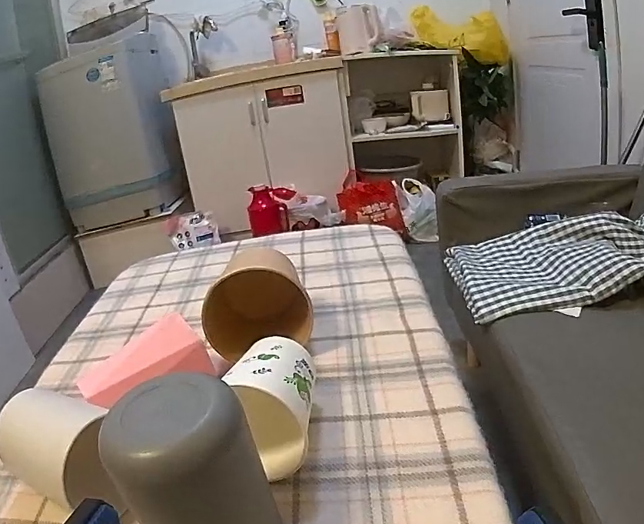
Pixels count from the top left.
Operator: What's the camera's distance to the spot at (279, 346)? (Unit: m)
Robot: 0.31 meters
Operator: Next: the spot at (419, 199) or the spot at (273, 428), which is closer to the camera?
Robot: The spot at (273, 428)
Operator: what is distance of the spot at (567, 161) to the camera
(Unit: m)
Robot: 1.61 meters
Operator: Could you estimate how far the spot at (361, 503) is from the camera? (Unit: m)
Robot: 0.24 meters
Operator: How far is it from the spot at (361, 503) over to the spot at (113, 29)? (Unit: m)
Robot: 2.43 meters
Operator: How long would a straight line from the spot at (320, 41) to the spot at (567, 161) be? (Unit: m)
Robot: 1.25 meters
